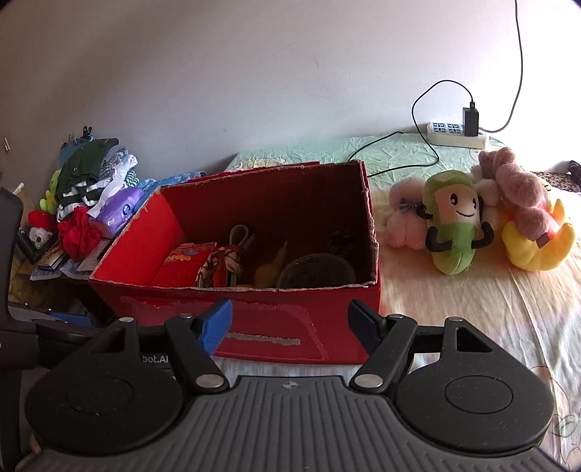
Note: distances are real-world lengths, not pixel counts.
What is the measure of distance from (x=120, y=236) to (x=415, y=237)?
378 mm

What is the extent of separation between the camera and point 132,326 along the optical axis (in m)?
0.08

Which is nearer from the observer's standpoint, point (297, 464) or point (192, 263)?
point (297, 464)

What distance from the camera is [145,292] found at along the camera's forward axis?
208mm

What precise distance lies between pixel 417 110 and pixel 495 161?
425 mm

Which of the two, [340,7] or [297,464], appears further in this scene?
[340,7]

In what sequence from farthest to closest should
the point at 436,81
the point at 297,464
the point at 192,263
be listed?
the point at 436,81 → the point at 192,263 → the point at 297,464

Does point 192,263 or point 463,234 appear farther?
point 192,263

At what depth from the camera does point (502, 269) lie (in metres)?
0.28

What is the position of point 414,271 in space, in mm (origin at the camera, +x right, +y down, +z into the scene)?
(158, 46, 323)

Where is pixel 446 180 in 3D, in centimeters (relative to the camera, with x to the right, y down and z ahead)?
(18.9, -6.7, 28.7)

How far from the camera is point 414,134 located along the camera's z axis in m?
0.65

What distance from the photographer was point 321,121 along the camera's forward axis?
0.69m

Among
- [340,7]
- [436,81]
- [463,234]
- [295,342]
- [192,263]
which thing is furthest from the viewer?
[436,81]

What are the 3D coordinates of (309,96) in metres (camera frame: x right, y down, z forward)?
(0.047, -0.365, 0.646)

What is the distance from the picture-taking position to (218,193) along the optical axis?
1.183 ft

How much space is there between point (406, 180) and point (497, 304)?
217 mm

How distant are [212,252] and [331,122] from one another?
1.684ft

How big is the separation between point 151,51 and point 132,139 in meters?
0.32

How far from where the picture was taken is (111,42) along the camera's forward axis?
54.8cm

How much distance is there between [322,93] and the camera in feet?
2.09

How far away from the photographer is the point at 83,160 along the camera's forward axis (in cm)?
58.9

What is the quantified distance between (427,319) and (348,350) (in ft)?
0.36
